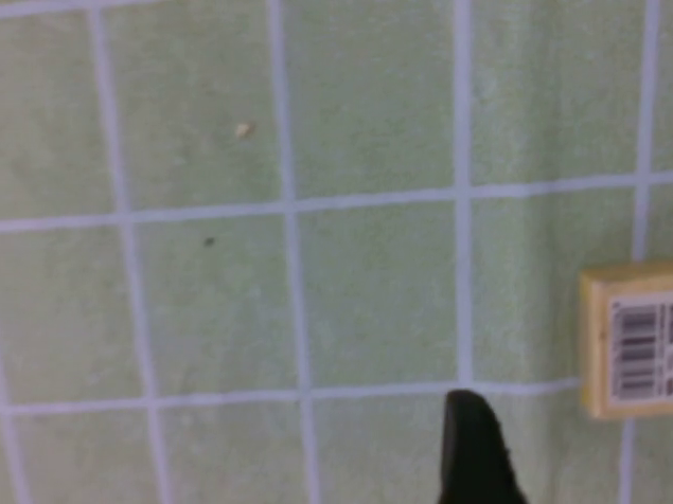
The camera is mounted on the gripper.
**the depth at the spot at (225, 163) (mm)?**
From where the picture was taken, the spot at (225, 163) is about 160 millimetres away.

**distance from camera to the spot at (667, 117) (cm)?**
The depth of the spot at (667, 117) is 15.2 centimetres.

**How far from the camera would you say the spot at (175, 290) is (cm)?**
Relative to the camera, the spot at (175, 290) sits at a depth of 16.8 centimetres.

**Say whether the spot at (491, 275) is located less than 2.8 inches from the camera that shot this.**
Nope.

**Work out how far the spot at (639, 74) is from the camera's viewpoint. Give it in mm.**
From the lens, the spot at (639, 74) is about 150 millimetres away.

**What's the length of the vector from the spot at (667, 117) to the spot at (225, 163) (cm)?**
Taking depth into account, the spot at (667, 117) and the spot at (225, 163) are 10.5 centimetres apart.

